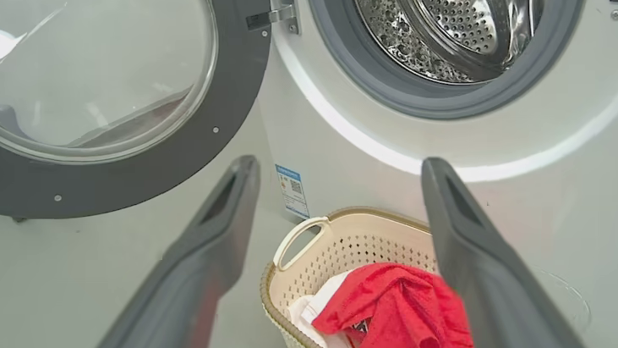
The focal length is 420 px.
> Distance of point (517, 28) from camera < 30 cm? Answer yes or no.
no
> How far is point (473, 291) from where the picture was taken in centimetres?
8.2 cm
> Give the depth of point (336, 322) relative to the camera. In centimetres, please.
56.7 cm
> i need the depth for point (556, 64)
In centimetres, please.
39.8 cm
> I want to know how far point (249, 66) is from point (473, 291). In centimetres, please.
53.4 cm
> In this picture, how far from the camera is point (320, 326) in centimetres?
57.5 cm
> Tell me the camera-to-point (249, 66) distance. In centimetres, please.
57.3 cm
